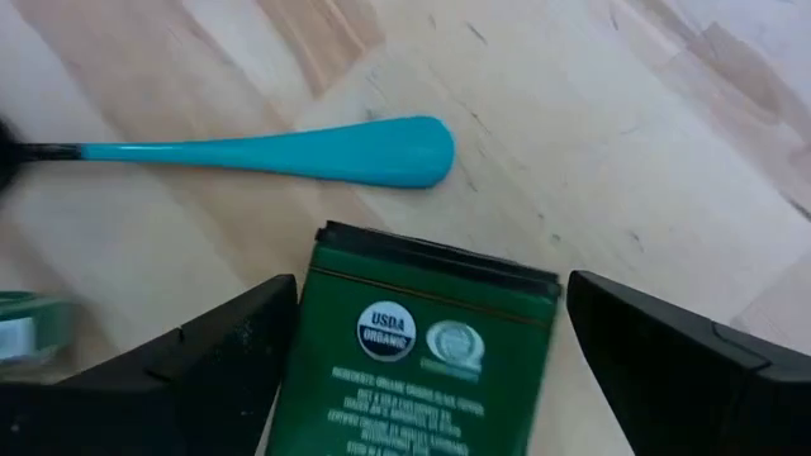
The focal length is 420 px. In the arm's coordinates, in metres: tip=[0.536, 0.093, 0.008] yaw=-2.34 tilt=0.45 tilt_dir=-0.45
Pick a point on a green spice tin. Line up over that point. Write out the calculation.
Green spice tin: pixel (418, 348)
Where the gripper would land: (444, 295)
Offset right in the image ≈ -0.005 m
Offset up in the image ≈ -0.011 m
Image right, in the arm's axes = (cos(yaw), sin(yaw)) = (cos(-2.34), sin(-2.34)) = (-0.696, -0.718)
Image up, in the arm's axes = (-sin(yaw), cos(yaw)) = (0.718, -0.696)
Move = offset right × image right + offset up × image up = -0.005 × (-0.696, -0.718) + (-0.011) × (0.718, -0.696) = (-0.004, 0.011) m
New position = tip + move = (0.536, 0.093) + (-0.004, 0.011) = (0.532, 0.104) m
Length of the move = √((-0.004)² + 0.011²) = 0.012 m
Lined up already (within 0.02 m)? 0.012 < 0.02, so yes
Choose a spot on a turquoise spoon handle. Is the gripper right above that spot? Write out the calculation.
Turquoise spoon handle: pixel (273, 152)
Where the gripper would land: (444, 295)
Offset right in the image ≈ -0.051 m
Offset up in the image ≈ 0.041 m
Image right, in the arm's axes = (cos(yaw), sin(yaw)) = (cos(-2.34), sin(-2.34)) = (-0.696, -0.718)
Image up, in the arm's axes = (-sin(yaw), cos(yaw)) = (0.718, -0.696)
Move = offset right × image right + offset up × image up = -0.051 × (-0.696, -0.718) + 0.041 × (0.718, -0.696) = (0.065, 0.008) m
New position = tip + move = (0.536, 0.093) + (0.065, 0.008) = (0.601, 0.101) m
Length of the move = √(0.065² + 0.008²) = 0.065 m
Lined up (within 0.02 m)? 0.065 ≥ 0.02, so no
